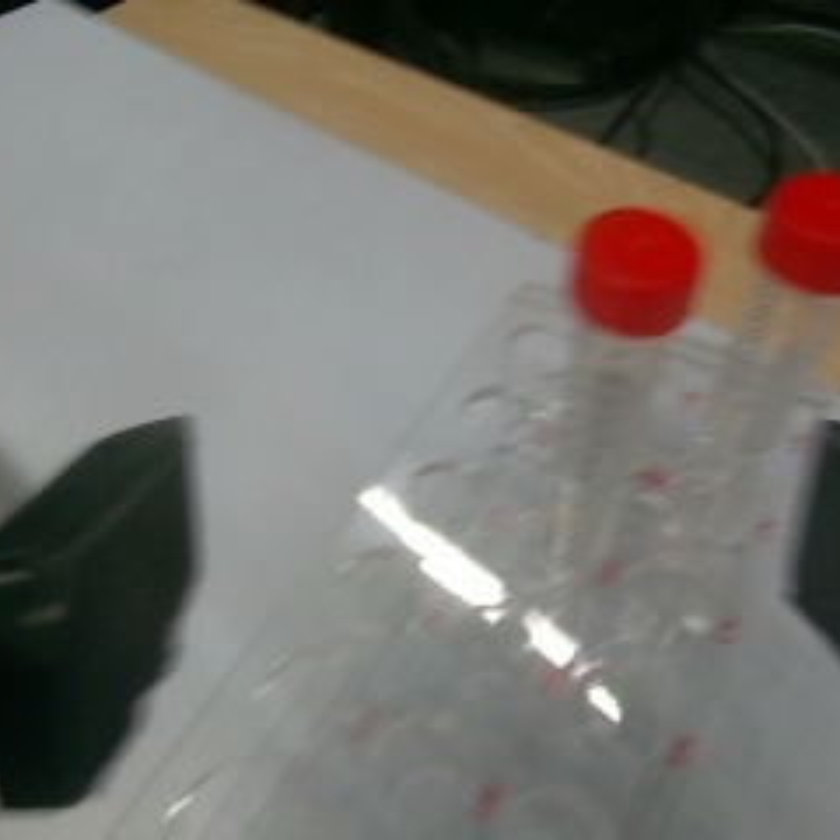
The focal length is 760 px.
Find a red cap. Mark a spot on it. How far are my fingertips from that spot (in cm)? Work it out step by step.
Where the fingertips would meet: pixel (478, 478), depth: about 11.2 cm
Red cap: pixel (638, 260), depth: about 11.7 cm
Ahead = object depth - fingertip depth = 11.7 - 11.2 = 0.5 cm
Right of the fingertips: about 2.5 cm
Down from the fingertips: about -3.3 cm
Straight-line distance = sqrt(ahead^2 + right^2 + down^2) = sqrt(0.5^2 + 2.5^2 + (-3.3)^2) = 4.2 cm
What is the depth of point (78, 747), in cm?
6.6
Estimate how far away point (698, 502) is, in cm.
15.5
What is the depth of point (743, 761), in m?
0.19
